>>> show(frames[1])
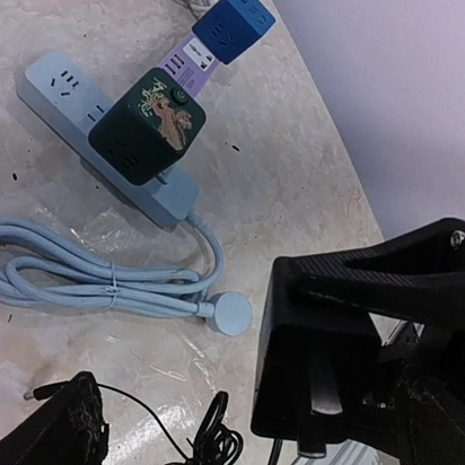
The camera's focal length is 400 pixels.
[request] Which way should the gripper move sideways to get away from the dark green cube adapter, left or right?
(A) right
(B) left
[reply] (A) right
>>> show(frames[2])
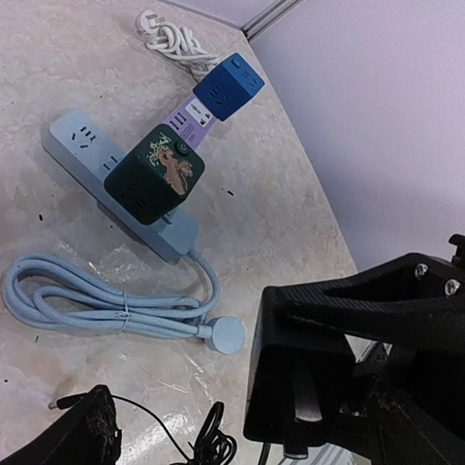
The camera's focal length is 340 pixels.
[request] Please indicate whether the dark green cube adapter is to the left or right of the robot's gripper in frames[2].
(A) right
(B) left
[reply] (B) left
